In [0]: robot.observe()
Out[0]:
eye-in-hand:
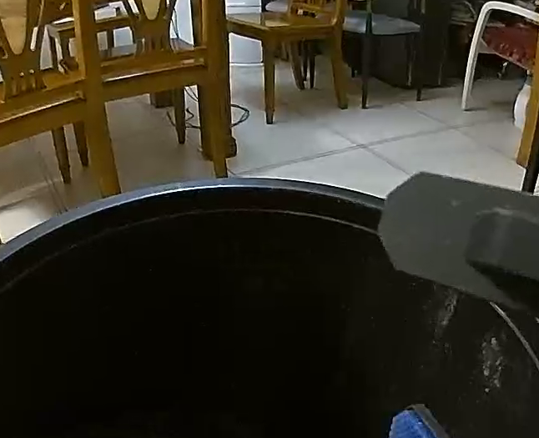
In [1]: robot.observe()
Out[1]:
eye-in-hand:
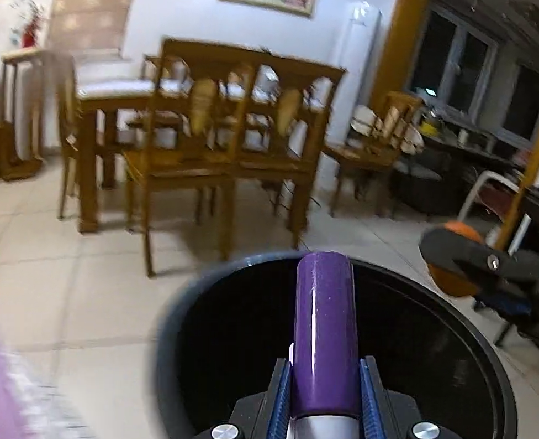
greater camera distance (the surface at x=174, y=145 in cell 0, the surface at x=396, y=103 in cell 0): surface at x=396, y=103 in cell 0
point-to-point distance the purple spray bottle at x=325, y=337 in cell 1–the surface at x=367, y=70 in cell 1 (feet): 12.5
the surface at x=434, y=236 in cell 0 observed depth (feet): 0.3
